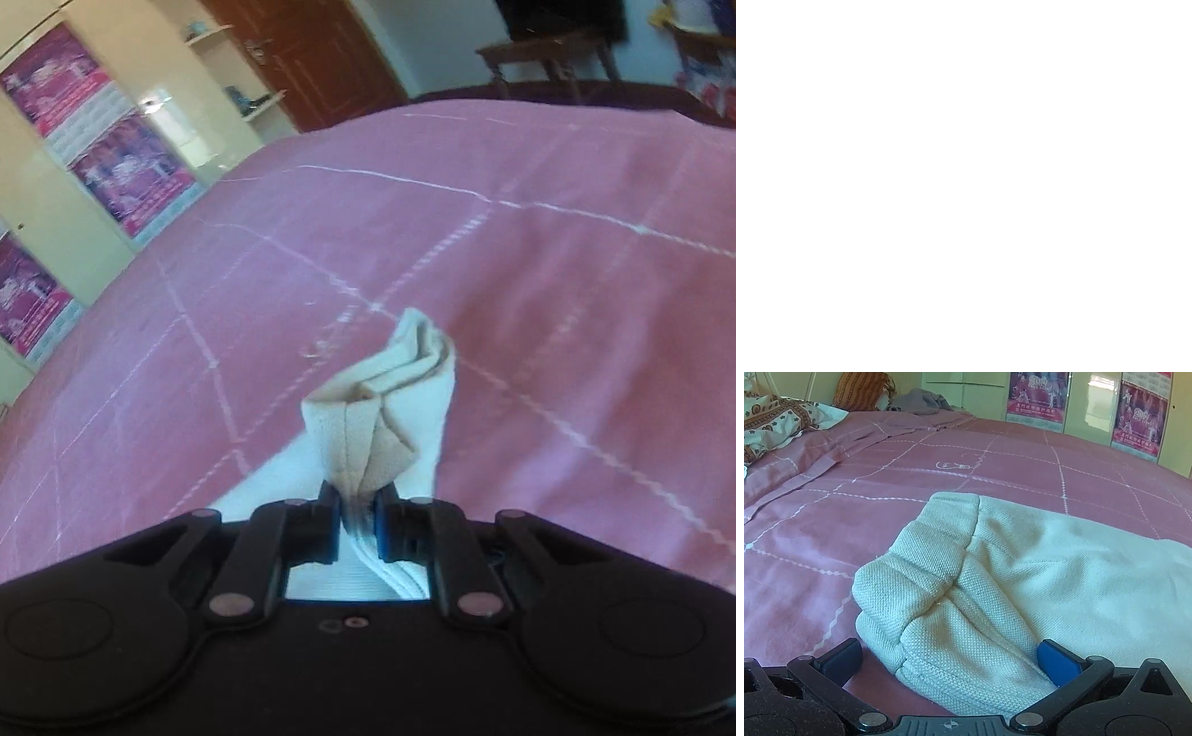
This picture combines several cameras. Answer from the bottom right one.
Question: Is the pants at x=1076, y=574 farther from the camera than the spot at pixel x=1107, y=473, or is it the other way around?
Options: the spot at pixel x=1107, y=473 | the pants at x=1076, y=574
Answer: the spot at pixel x=1107, y=473

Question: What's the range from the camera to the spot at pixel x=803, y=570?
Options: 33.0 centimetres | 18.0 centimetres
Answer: 18.0 centimetres

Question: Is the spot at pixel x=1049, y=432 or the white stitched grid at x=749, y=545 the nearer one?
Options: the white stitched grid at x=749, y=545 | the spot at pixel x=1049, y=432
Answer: the white stitched grid at x=749, y=545

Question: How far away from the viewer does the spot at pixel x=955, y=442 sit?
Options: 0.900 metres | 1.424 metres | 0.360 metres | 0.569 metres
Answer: 0.569 metres

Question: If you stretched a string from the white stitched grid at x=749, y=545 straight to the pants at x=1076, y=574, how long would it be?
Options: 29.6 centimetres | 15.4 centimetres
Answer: 29.6 centimetres

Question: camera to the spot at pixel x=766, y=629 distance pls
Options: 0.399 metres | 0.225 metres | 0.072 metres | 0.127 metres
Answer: 0.127 metres

